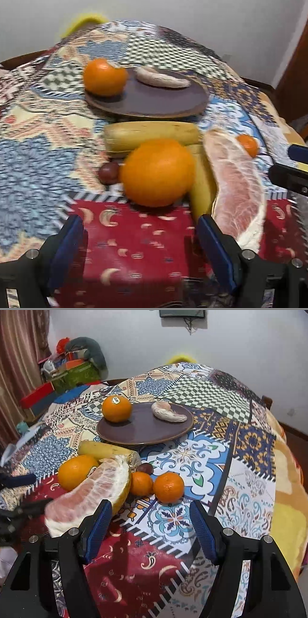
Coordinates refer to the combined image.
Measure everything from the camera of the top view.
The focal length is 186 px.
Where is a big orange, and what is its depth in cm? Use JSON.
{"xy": [157, 171], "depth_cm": 13.5}
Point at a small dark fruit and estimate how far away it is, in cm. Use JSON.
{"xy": [108, 171], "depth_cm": 16.8}
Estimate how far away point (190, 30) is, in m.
1.183
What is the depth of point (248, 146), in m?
0.189
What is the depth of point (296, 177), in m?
0.106
